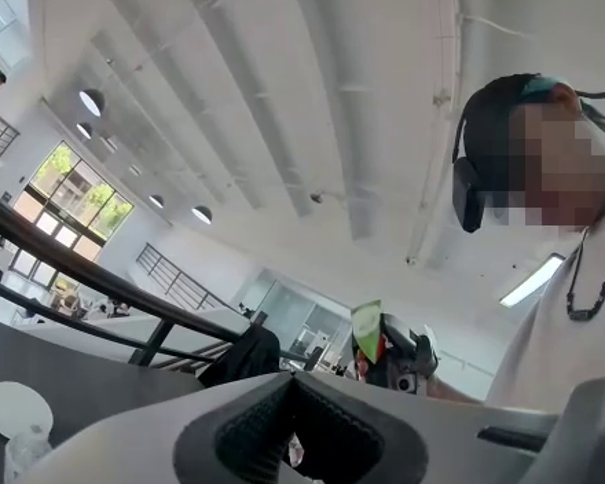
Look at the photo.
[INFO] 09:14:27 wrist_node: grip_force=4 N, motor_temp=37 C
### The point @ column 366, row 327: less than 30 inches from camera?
yes

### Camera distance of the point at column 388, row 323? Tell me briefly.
Approximately 11.0 inches.

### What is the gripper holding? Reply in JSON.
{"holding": null}

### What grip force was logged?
The logged grip force was 4 N.

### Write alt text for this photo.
A tilted wide-angle view of a bright white indoor space, with a person wearing head-mounted gear on the right and black railings on the left.

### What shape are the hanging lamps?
Domed, like half spheres

